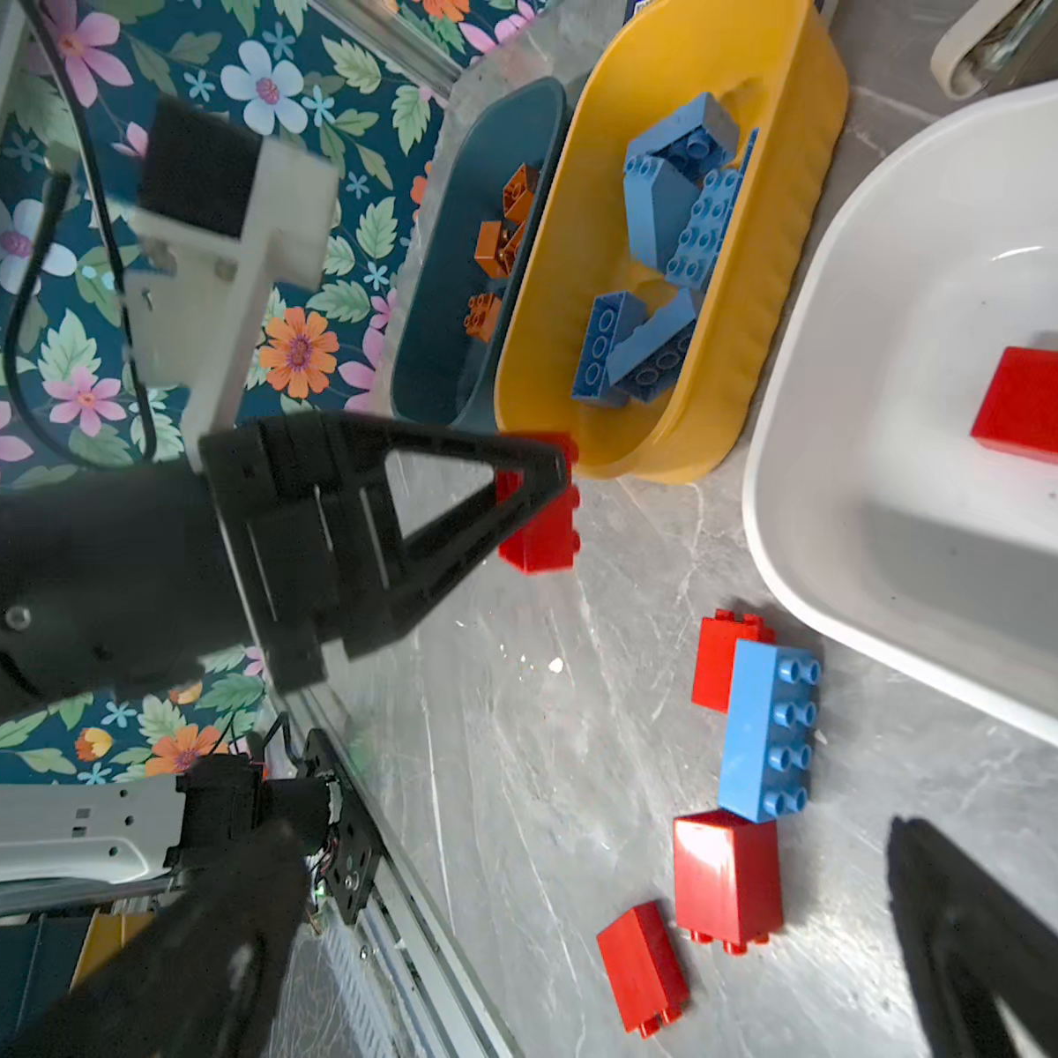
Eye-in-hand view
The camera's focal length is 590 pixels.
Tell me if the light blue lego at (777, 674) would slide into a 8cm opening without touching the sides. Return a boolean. True
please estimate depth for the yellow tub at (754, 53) 30.4cm
